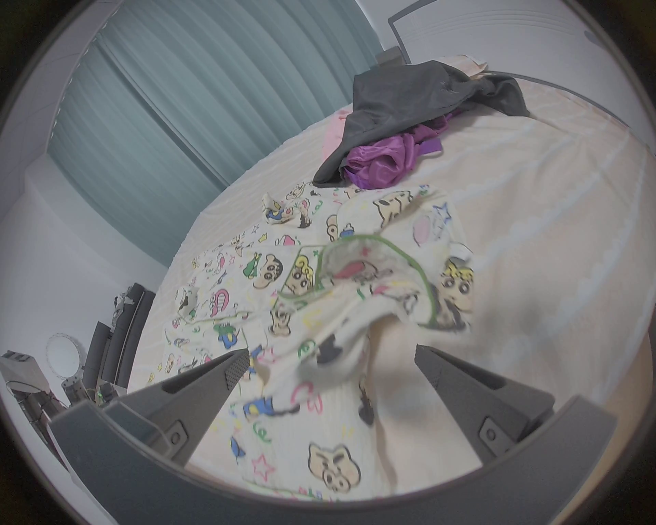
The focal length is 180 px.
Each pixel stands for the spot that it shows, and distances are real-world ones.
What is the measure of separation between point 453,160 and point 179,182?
193.8cm

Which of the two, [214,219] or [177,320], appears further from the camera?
[214,219]

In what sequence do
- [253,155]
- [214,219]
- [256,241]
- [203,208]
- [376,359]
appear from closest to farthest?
[376,359] < [256,241] < [214,219] < [253,155] < [203,208]

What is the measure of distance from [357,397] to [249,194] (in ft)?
2.297

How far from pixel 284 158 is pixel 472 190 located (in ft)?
2.388

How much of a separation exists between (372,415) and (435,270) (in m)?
0.114

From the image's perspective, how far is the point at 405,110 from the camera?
0.204 metres

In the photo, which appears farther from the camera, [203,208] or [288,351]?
[203,208]

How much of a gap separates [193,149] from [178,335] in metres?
1.560

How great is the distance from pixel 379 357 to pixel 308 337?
0.225 feet

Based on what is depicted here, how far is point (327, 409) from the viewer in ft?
0.345

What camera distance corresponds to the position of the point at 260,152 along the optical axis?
49.06 inches

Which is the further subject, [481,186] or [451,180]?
[451,180]

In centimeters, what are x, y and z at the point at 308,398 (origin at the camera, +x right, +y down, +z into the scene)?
(-1.5, 10.6, 11.7)

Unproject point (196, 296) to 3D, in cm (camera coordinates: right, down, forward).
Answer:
(-31.5, 8.0, 36.0)

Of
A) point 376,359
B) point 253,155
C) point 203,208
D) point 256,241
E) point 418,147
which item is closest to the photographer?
point 376,359

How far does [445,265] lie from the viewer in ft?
0.396

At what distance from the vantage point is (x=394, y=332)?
0.410 ft

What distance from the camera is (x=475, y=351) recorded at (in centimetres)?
9.0

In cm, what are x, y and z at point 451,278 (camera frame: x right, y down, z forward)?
(9.1, 1.2, 11.4)

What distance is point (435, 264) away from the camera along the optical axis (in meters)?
0.124

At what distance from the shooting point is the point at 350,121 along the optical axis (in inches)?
9.51

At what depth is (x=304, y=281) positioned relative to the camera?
19.8 cm
